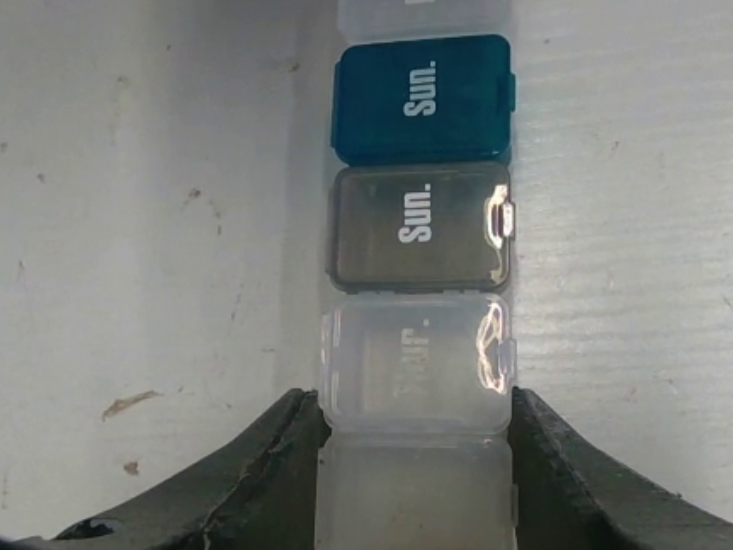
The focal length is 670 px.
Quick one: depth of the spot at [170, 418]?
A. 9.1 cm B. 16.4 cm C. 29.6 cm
B. 16.4 cm
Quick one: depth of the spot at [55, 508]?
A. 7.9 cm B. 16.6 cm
B. 16.6 cm
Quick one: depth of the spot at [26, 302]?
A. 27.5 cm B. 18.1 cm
B. 18.1 cm
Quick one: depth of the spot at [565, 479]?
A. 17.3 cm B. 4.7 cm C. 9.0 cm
C. 9.0 cm
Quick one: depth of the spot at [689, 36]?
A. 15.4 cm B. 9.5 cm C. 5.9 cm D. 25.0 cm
A. 15.4 cm
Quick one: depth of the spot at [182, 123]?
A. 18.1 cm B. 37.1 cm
A. 18.1 cm
